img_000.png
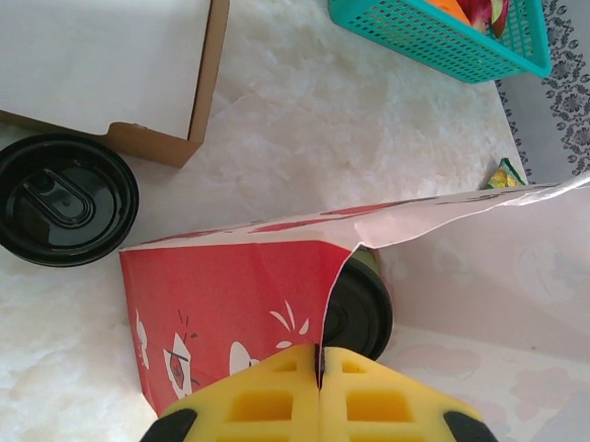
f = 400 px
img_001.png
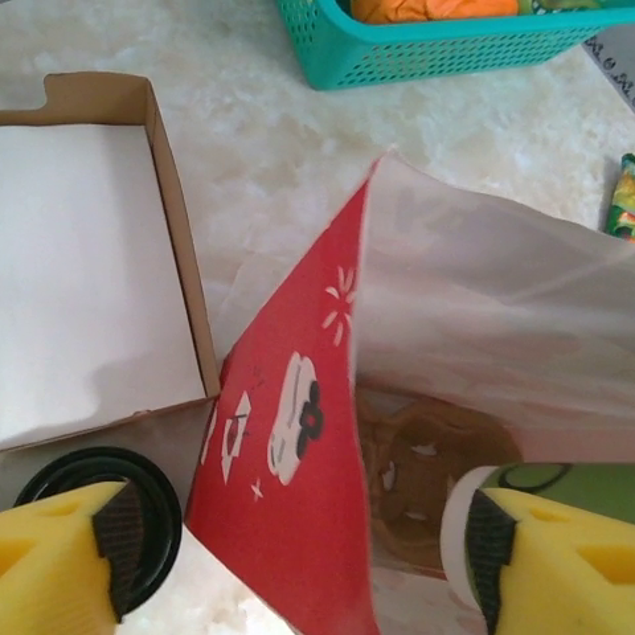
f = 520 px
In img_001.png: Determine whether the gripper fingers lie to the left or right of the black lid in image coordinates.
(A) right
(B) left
(A)
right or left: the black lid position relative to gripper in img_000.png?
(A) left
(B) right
(A)
